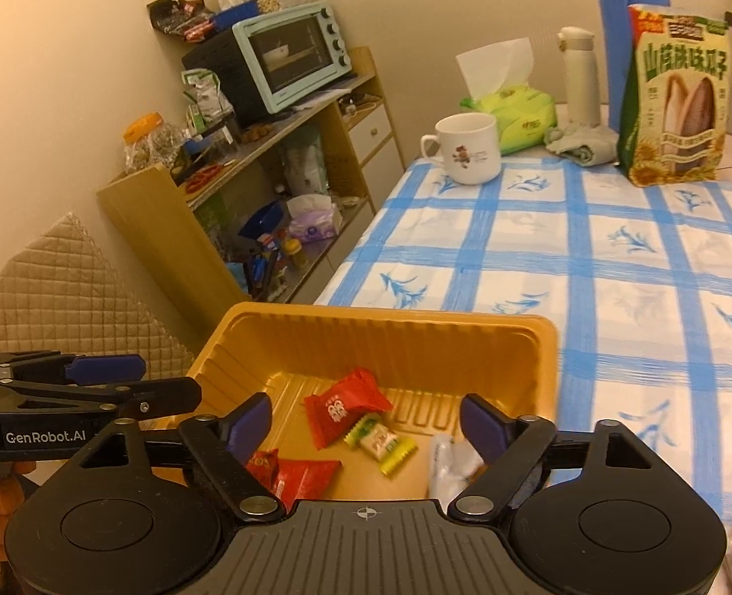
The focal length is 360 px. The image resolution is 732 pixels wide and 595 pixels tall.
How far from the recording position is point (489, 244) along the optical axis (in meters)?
0.382

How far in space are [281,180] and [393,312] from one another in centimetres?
112.0

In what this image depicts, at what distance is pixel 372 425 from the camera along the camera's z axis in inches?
10.31

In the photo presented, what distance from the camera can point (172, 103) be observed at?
2.945 ft

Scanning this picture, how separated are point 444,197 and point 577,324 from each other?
10.50 inches

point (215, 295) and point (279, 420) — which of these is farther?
point (215, 295)

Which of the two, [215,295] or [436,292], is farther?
[215,295]

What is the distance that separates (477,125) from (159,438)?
20.41 inches

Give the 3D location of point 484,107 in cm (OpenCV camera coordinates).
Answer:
(18.1, -29.3, 49.2)

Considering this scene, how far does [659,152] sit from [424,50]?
94.5 centimetres

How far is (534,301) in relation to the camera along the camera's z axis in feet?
1.021

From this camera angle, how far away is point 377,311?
26.6 centimetres

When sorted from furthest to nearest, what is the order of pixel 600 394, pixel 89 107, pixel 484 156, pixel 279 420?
pixel 89 107, pixel 484 156, pixel 279 420, pixel 600 394

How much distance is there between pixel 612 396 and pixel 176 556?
0.931 ft

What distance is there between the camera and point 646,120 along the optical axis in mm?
309

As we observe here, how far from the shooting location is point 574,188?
1.350ft

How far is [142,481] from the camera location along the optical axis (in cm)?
5.5

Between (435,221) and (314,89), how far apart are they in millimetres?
826

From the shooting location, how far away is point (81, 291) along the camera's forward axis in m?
0.623

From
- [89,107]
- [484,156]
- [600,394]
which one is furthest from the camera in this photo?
[89,107]

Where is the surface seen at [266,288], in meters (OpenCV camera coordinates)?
(-0.244, -0.024, 0.888)

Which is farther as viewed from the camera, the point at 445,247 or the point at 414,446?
the point at 445,247

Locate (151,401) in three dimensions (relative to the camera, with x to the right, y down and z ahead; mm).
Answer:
(-101, 48, 146)
